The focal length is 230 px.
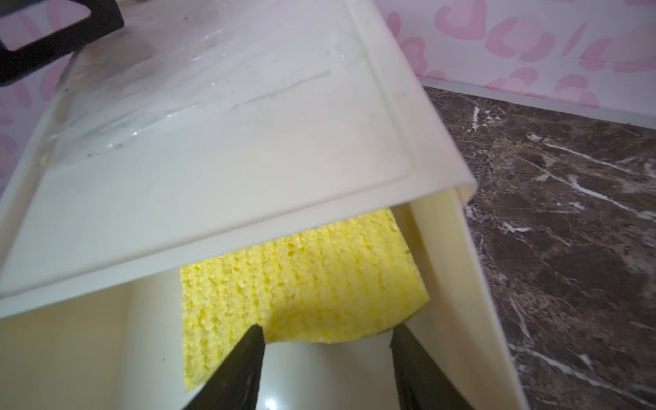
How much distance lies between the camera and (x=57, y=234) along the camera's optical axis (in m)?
0.092

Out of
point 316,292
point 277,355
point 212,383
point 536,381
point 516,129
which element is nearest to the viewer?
point 212,383

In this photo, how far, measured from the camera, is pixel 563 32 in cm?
27.3

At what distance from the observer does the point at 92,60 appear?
5.50 inches

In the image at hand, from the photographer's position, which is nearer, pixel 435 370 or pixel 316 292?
pixel 435 370

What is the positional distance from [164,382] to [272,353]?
6.0cm

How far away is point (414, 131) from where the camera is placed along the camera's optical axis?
0.252 feet

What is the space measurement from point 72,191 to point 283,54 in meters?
0.110

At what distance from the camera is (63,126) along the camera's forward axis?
0.119 metres

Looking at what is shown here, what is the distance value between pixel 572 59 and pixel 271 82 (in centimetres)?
39.9

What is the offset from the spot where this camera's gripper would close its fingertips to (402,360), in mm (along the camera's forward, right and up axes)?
(-14, 27, 0)

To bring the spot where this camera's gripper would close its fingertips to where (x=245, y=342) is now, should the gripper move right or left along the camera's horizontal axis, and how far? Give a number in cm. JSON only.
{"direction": "left", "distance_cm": 2.9}

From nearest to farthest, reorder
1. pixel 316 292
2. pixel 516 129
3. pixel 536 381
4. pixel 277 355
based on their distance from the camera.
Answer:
pixel 316 292, pixel 277 355, pixel 536 381, pixel 516 129

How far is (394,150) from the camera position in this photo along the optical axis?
0.076 meters

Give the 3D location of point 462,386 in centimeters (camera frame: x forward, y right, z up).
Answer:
(10.5, 6.3, -7.7)

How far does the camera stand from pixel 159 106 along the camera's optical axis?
0.111m

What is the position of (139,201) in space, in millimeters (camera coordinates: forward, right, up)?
(91, -74, 2)

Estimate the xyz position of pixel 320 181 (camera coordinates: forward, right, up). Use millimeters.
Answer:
(78, -2, 8)

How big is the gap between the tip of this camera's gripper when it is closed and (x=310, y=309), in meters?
0.012

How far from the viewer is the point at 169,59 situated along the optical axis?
0.410 feet

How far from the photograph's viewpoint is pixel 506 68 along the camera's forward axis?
0.331 meters

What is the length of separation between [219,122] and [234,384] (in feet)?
0.300

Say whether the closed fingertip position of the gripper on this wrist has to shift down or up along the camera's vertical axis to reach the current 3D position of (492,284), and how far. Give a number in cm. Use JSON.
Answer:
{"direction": "down", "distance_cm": 2.7}

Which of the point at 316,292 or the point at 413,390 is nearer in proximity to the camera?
the point at 413,390

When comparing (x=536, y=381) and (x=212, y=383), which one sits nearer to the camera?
(x=212, y=383)

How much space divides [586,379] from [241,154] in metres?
0.324
